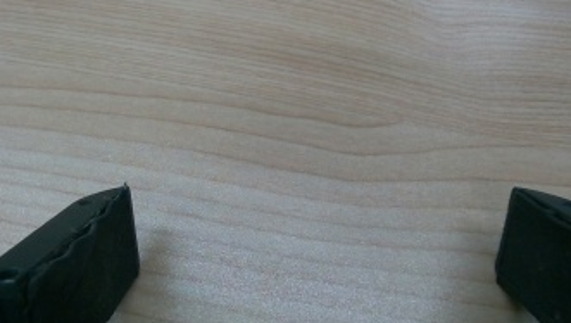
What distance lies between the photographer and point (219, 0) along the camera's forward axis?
14.5 cm

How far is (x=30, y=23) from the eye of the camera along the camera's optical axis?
0.457 feet

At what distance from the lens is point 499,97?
0.124 m

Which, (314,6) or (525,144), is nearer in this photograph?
(525,144)

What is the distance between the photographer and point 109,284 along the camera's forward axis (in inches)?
2.83

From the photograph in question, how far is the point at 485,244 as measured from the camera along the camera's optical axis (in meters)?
0.102

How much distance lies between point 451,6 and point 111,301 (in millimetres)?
148

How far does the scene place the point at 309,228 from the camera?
0.339 feet

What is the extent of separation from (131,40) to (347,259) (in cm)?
10.6

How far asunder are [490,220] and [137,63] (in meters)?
0.123

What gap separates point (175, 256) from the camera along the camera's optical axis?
99 millimetres

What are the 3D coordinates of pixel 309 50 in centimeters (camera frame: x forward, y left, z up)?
(13.3, -0.8, 3.8)

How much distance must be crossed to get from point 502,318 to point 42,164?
0.442ft

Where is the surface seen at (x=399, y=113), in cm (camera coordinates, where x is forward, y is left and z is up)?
(12.0, -3.6, 1.5)

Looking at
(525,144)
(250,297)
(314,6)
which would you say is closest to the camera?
(250,297)

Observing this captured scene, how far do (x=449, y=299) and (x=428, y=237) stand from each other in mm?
17

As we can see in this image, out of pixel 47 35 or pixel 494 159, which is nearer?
pixel 494 159

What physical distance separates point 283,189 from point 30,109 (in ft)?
0.283

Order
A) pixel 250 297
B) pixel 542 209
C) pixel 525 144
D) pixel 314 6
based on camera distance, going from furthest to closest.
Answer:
1. pixel 314 6
2. pixel 525 144
3. pixel 250 297
4. pixel 542 209

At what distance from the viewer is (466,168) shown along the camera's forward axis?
0.112 meters

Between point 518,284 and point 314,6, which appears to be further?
point 314,6

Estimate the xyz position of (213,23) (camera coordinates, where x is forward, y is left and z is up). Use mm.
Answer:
(139, 27, 50)

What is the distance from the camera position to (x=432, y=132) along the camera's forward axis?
11.8 centimetres
